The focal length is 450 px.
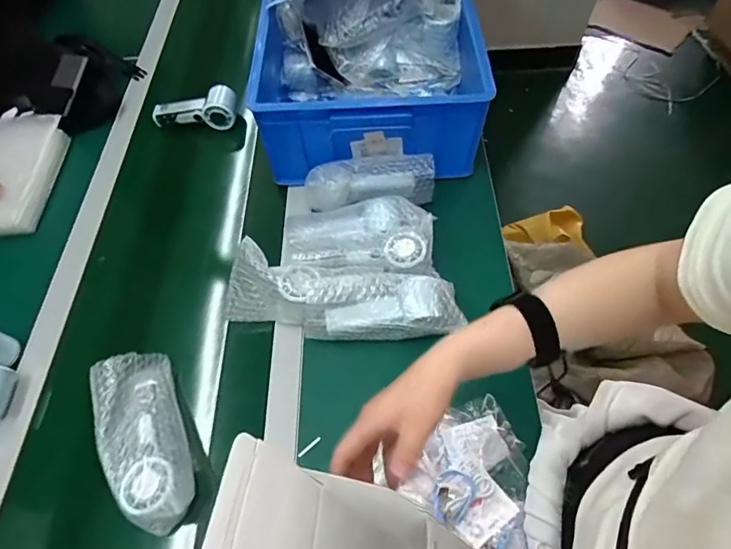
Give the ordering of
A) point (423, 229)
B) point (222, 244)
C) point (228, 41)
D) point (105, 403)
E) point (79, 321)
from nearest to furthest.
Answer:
point (105, 403), point (423, 229), point (79, 321), point (222, 244), point (228, 41)

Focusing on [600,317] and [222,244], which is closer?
[600,317]

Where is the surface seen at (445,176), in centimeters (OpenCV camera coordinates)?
(13.3, -16.2, 74.4)

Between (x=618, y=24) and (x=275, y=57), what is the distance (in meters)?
2.019

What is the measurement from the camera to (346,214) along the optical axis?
666 mm

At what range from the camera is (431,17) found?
0.724 m

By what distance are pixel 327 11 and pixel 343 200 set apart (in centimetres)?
34.1

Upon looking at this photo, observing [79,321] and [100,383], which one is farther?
[79,321]

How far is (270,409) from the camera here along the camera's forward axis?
577mm

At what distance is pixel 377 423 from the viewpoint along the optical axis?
34.3 cm

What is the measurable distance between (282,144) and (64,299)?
410 millimetres

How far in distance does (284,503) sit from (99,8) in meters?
1.365

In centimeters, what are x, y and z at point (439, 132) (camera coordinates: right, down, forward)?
(10.9, -21.1, 66.7)

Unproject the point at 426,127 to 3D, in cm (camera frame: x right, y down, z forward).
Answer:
(8.9, -21.4, 65.6)

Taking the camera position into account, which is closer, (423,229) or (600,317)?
(600,317)

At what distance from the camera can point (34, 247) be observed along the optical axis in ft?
2.395

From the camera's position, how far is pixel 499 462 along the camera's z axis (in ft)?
1.722

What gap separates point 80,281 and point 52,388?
16.1cm

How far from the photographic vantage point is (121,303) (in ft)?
2.428

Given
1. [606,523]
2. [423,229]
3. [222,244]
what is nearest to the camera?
[606,523]

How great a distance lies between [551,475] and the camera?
46.9 centimetres

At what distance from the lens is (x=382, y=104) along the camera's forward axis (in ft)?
2.010

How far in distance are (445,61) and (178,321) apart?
64.3cm
